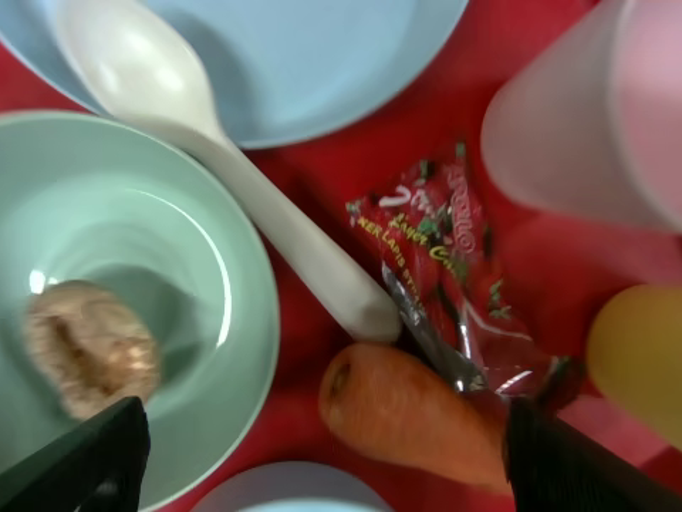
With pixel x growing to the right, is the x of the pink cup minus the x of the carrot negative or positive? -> positive
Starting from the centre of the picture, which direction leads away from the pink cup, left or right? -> left
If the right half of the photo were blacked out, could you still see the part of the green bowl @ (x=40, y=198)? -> yes
